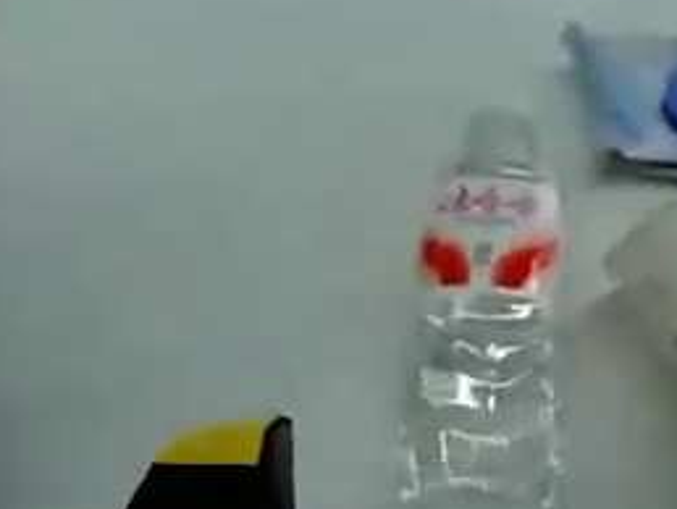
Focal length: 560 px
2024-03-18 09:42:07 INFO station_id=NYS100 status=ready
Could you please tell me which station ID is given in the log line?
The station ID is NYS100.
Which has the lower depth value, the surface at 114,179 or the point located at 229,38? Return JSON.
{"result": "surface at 114,179"}
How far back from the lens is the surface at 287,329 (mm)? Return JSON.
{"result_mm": 228}
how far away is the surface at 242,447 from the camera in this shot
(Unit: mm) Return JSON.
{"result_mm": 105}
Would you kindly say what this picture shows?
It shows a blurry view of a clear bottle with red markings on a pale surface, with part of a packet nearby and a black and yellow piece at the bottom edge.
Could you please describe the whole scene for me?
A clear plastic bottle with red and white markings lies or stands against a plain pale grey surface. Part of a light blue packet shows in the top right corner, with a blurry pale shape below it. A black and yellow piece, probably part of the gripper, pokes in at the bottom edge.
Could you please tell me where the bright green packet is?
The packet isn't green but light blue, and it's in the top right corner.
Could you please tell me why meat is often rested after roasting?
Resting helps the meat keep more of its juices when it is cut.
